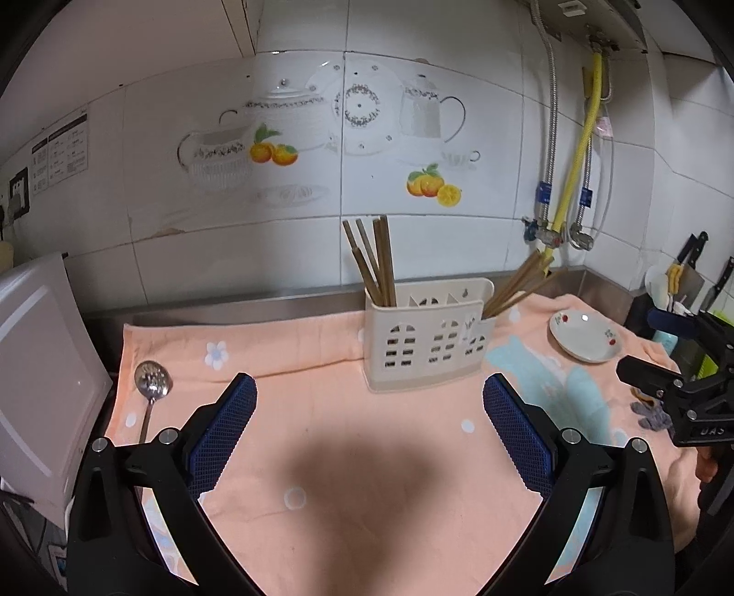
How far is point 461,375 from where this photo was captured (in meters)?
0.418

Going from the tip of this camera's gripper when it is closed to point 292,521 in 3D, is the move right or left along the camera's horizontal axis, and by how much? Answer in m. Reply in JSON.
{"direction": "left", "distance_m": 0.077}

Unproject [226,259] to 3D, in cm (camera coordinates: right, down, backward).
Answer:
(-20.8, -5.4, -37.1)

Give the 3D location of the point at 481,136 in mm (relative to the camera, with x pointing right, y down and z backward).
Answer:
(186, -265, -388)

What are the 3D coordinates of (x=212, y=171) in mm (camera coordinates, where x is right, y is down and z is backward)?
(-210, -167, -310)

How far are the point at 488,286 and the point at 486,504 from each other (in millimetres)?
307

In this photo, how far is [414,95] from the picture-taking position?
0.334m

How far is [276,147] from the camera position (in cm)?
32.3

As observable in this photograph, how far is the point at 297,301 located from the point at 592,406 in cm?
50.5

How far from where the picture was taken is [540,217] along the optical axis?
1.517 feet

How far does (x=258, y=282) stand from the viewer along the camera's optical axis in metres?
0.401

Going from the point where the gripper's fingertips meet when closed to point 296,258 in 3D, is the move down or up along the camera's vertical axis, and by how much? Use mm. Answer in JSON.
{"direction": "up", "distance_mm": 91}

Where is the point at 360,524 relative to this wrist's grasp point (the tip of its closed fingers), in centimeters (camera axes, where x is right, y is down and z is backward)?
(-0.9, 19.2, -8.4)

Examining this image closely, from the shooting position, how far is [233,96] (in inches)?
10.61

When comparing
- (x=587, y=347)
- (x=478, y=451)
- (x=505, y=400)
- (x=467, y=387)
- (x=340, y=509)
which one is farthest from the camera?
(x=587, y=347)

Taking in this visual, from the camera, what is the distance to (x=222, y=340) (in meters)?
0.382

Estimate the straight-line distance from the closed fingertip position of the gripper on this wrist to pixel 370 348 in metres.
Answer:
0.241

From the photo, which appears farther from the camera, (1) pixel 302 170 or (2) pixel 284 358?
(2) pixel 284 358

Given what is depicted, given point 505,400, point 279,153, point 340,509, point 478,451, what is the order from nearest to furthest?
1. point 505,400
2. point 340,509
3. point 478,451
4. point 279,153

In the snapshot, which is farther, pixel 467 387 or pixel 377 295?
pixel 467 387

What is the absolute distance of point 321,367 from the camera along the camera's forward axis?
43.0 centimetres

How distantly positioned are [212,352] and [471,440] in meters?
0.389

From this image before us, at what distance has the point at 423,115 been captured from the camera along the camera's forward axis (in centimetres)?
35.2

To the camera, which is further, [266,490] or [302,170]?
[302,170]

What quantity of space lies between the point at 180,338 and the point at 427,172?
45.7 centimetres

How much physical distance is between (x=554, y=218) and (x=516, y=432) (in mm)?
594

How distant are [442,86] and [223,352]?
0.529 metres
